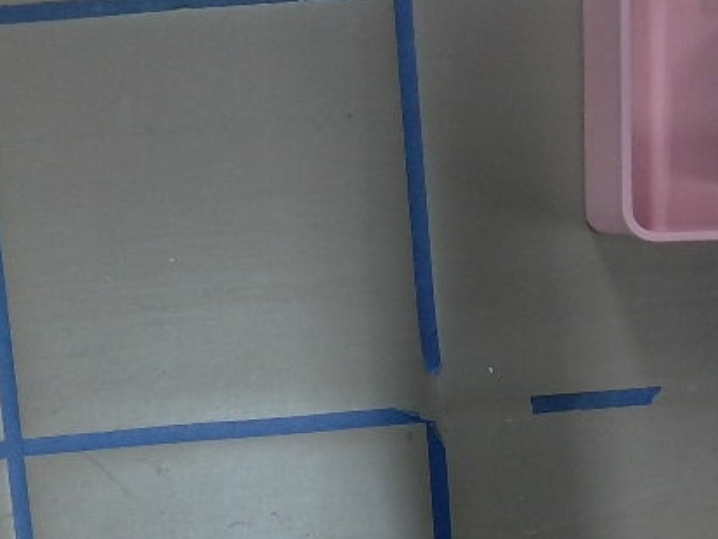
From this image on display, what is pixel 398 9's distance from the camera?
1.500 feet

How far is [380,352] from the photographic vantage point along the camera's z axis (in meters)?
0.46

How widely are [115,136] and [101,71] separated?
0.04 meters

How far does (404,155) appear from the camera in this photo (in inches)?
18.00

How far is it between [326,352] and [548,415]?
0.436ft

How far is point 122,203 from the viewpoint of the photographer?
463mm

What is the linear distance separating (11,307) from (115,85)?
0.14 m

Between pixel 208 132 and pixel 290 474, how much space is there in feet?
0.66

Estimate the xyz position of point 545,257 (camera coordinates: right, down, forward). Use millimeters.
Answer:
(106, -7, 454)

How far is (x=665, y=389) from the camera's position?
45.2cm

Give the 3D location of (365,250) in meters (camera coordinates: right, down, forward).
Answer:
(0.004, -0.011, 0.458)

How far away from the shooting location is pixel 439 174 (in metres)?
0.46

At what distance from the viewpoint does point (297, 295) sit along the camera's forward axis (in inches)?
18.08

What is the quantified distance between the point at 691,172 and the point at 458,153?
0.432 ft

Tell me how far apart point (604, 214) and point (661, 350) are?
0.315 ft

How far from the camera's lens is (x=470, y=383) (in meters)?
0.46

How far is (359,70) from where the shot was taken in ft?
1.50

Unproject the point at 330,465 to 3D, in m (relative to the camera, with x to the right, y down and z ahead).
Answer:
(-0.017, 0.113, 0.459)
